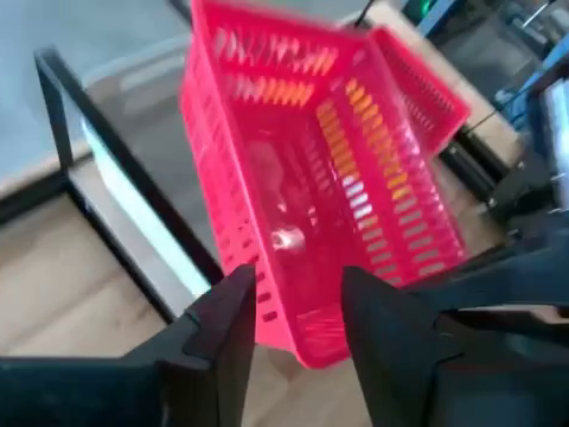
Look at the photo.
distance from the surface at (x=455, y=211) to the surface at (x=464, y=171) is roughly 2.5 inches
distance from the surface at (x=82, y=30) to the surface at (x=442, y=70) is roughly 55.4 inches
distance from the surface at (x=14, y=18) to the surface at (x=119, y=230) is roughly 60.9 inches
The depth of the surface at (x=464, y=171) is 21.6 inches.
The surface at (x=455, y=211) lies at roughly 20.8 inches from the camera.
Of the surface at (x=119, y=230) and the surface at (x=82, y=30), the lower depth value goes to the surface at (x=119, y=230).
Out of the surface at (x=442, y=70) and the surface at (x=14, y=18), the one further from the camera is the surface at (x=14, y=18).
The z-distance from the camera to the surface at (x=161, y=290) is 12.2 inches.
